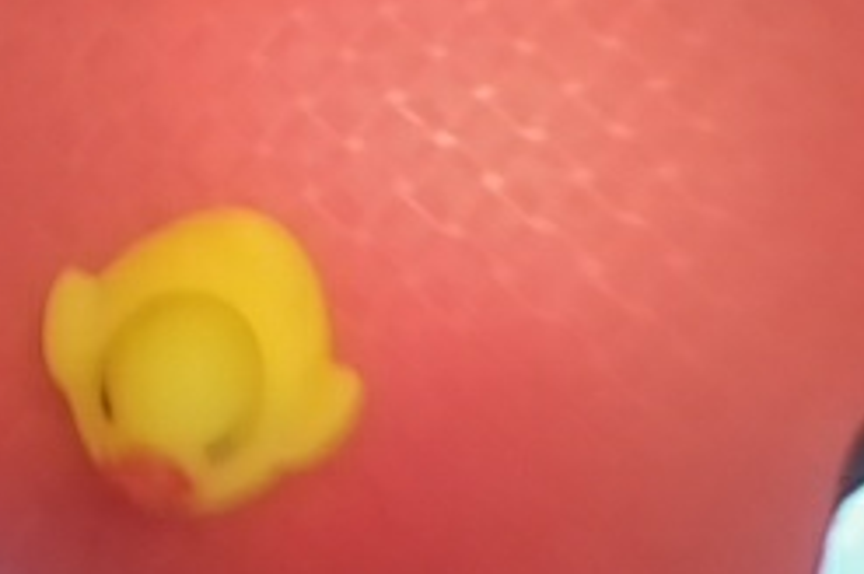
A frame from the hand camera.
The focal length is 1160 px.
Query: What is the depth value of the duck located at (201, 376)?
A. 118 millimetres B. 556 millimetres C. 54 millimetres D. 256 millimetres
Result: A. 118 millimetres
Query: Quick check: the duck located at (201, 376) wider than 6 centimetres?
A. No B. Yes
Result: A. No
